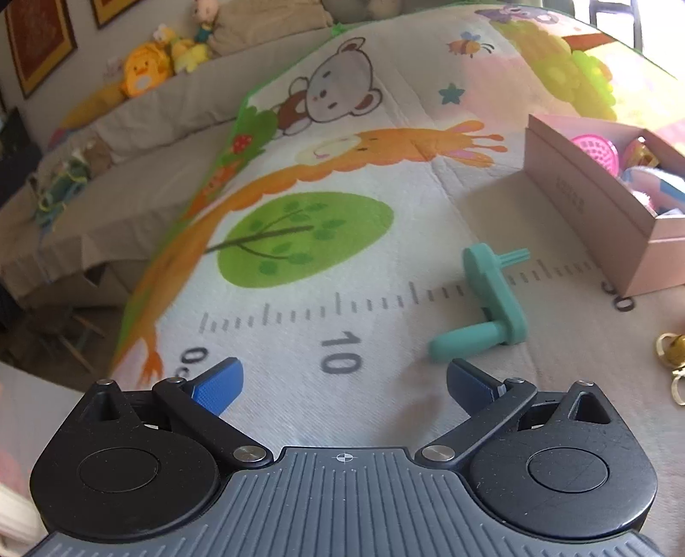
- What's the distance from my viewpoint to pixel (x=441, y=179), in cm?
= 30.9
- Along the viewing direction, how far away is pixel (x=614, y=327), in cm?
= 15.1
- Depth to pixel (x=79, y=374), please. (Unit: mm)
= 836
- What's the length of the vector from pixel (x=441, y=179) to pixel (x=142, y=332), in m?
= 0.327
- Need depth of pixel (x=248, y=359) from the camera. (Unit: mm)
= 190
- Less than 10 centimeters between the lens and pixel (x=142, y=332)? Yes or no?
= No.
